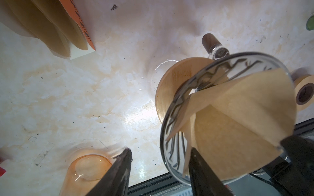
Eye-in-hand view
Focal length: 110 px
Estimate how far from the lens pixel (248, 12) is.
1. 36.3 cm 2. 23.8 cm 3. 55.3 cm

2

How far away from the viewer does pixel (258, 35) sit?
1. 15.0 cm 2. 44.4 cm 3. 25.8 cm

3

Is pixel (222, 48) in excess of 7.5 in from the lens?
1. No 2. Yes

1

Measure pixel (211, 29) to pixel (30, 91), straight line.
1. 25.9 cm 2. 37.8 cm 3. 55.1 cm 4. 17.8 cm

2

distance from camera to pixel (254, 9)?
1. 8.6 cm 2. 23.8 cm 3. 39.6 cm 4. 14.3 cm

2

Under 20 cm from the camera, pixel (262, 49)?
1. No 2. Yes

1

